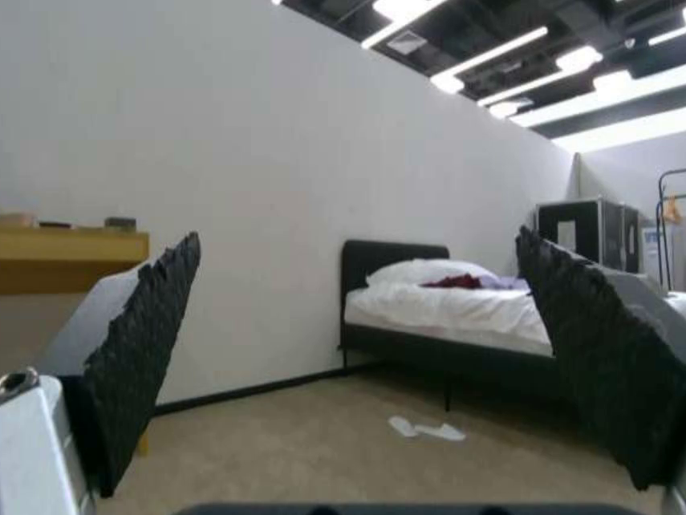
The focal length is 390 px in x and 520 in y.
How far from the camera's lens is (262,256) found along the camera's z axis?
263.3 centimetres

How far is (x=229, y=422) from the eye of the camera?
211.8cm

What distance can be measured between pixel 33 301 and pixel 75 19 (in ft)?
3.620

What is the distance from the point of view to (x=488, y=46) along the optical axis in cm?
656.0

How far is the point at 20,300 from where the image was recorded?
180.8 centimetres

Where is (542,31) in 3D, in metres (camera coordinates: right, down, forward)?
(3.136, -2.669, 6.148)

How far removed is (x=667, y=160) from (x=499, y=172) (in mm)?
2559

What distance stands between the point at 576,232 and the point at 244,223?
423.1 centimetres

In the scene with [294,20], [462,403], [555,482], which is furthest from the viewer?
[294,20]

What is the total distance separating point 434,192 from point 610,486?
2.616 m

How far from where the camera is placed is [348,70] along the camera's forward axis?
3.201 metres

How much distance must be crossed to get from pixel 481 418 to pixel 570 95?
6.949 meters

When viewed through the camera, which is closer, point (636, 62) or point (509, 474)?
point (509, 474)

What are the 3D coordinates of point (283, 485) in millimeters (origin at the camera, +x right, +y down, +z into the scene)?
(-232, 668, 1518)

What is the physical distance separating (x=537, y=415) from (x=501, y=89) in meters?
6.530

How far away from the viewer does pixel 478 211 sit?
436.4cm

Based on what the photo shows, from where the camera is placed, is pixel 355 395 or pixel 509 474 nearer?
pixel 509 474

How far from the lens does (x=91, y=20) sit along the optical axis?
6.562 feet

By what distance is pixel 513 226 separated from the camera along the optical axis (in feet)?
15.742

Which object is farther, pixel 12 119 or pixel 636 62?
pixel 636 62

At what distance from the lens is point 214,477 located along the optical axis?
1561 mm

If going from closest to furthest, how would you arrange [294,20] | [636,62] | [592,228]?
[294,20]
[592,228]
[636,62]

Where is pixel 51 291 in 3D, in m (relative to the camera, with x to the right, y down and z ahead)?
(-1.431, 0.126, 1.849)
